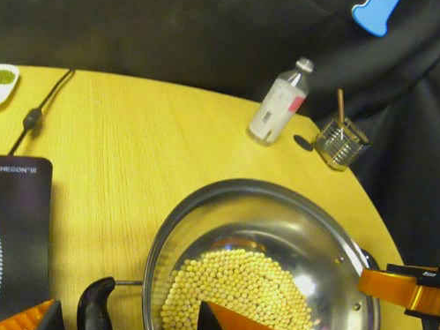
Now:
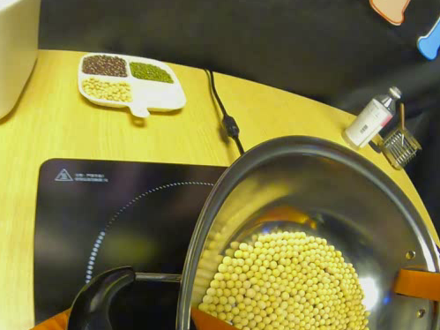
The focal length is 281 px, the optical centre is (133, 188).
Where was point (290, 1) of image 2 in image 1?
out of view
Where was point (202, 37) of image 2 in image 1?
[64, 36]
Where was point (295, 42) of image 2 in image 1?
[175, 26]
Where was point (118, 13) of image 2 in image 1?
out of view
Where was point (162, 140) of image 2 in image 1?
out of view
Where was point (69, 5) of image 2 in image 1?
out of view
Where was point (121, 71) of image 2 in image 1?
out of view
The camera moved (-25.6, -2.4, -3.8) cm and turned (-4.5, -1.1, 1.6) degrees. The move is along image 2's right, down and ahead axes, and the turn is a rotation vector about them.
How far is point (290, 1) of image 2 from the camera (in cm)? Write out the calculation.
Match in image 1: out of view, so can't triangulate
Estimated depth ≈ 33.8 cm
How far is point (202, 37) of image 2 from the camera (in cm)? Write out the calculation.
Match in image 1: (64, 36)
Lens distortion: too large to triangulate
Estimated depth ≈ 44.5 cm
